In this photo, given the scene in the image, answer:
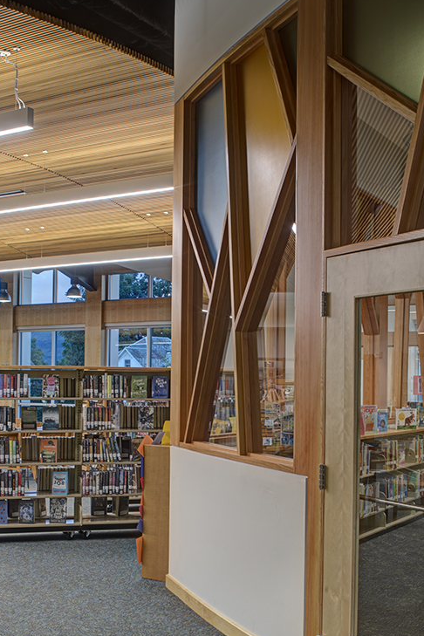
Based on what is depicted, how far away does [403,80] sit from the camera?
3626mm

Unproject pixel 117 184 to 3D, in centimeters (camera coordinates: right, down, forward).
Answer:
(-122, -171, 858)

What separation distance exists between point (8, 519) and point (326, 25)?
5818 millimetres

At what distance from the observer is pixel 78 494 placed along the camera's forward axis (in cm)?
738

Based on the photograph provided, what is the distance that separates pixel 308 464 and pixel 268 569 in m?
0.82

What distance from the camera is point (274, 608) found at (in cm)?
410

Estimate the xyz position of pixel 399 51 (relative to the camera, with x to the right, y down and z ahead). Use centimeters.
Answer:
(100, -143, 369)

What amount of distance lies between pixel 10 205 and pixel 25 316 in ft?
27.2

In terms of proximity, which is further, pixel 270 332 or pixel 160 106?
pixel 160 106

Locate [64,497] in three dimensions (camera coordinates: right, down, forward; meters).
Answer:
(-1.67, 2.03, 7.34)

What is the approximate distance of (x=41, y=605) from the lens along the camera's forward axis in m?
4.98

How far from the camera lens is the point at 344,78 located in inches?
157

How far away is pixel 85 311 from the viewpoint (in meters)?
16.3

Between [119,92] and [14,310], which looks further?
[14,310]

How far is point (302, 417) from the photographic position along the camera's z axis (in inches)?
158

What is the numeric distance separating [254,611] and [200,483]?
3.68ft

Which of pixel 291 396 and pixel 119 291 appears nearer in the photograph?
pixel 291 396

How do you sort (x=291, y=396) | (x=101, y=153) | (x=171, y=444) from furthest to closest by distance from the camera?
(x=101, y=153) → (x=171, y=444) → (x=291, y=396)

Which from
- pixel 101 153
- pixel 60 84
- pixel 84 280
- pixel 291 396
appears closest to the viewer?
pixel 291 396

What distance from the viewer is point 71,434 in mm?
7705

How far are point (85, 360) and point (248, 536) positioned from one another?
1218cm

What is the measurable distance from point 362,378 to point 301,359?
0.48 metres

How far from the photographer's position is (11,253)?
14.9 meters
